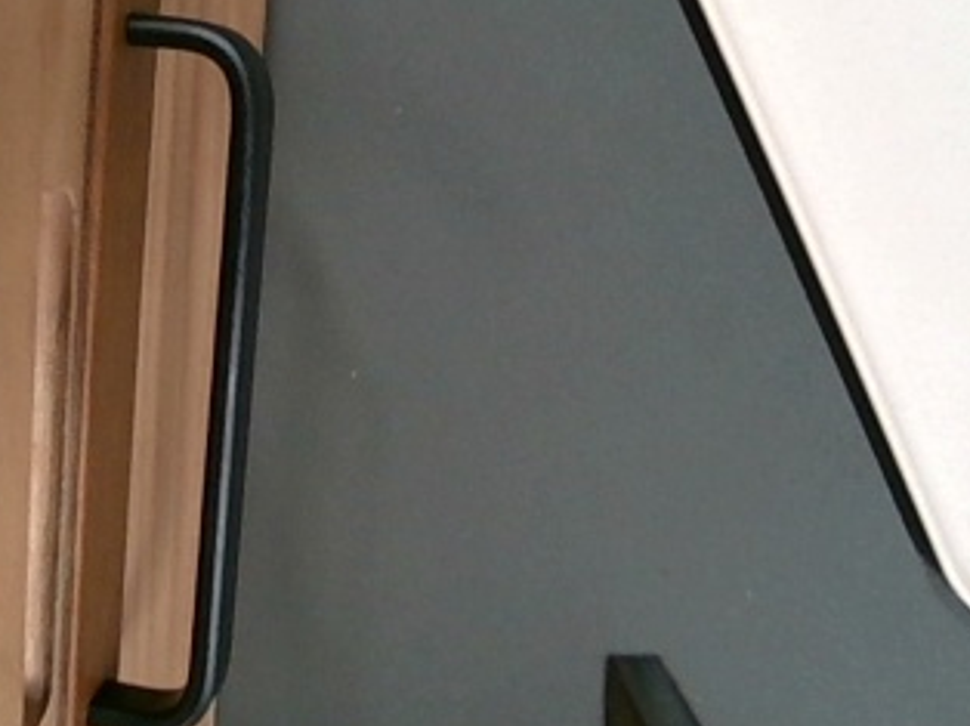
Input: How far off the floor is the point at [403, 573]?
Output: 0.000 m
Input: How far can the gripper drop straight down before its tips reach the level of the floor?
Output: 0.246 m
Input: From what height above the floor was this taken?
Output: 0.384 m
